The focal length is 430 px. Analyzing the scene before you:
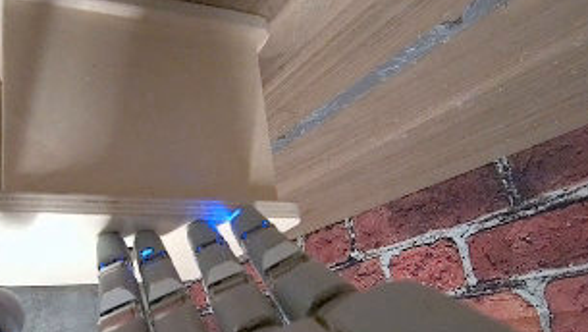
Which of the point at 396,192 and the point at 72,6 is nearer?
the point at 72,6

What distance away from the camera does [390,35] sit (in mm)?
316

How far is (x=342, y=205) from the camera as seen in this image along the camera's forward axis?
23.96 inches

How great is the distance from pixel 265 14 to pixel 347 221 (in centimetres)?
45.4

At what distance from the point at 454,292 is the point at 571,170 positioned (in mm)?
156

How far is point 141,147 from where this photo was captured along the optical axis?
18.7 cm

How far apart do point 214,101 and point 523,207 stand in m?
0.42

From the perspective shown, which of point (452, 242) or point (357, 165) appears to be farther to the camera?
point (452, 242)

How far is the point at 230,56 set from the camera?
0.24 metres

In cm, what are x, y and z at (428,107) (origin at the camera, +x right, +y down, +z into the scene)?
(10.1, -3.9, 41.4)

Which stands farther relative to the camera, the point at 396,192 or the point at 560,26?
the point at 396,192

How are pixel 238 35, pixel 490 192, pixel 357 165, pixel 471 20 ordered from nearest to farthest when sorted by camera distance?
1. pixel 238 35
2. pixel 471 20
3. pixel 357 165
4. pixel 490 192

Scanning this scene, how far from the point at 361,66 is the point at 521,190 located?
0.948 ft

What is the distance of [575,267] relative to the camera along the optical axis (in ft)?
1.63

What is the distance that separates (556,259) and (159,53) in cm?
45.1

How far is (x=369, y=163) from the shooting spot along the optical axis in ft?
1.62

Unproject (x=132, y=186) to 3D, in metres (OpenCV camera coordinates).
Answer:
(-0.069, 0.007, 0.176)

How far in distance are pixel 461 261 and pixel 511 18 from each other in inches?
11.93

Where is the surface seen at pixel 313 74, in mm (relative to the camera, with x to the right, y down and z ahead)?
(9, -56, 332)

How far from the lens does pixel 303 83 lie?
34.0 cm

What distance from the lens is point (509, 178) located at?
0.55 m

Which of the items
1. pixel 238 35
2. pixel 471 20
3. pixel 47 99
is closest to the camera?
pixel 47 99

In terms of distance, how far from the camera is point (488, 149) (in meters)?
0.53
